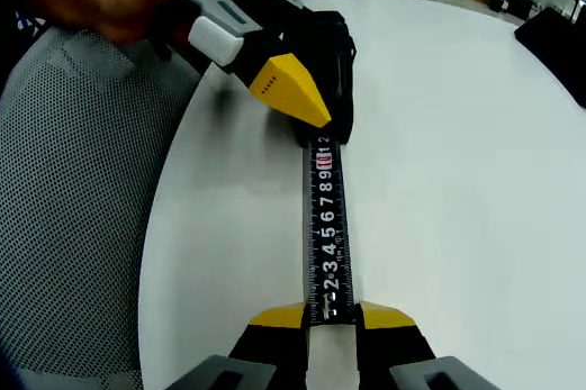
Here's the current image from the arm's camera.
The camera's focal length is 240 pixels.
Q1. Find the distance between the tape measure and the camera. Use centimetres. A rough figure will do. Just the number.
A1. 12

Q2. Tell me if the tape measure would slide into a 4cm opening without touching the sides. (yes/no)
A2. yes

